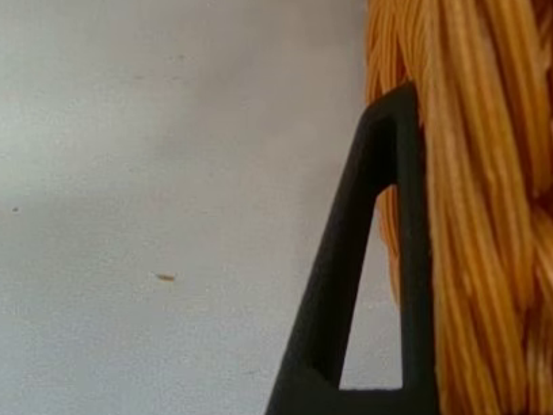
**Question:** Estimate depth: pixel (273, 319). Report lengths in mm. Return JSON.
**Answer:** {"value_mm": 178}

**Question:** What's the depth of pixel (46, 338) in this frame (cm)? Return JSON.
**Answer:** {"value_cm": 16.4}

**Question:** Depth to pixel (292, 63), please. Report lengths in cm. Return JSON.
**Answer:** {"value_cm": 15.7}

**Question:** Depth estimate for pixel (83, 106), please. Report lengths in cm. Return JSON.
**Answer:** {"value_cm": 14.9}

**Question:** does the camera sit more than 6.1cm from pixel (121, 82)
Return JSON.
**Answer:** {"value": true}

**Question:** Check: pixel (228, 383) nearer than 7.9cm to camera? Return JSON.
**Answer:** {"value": false}

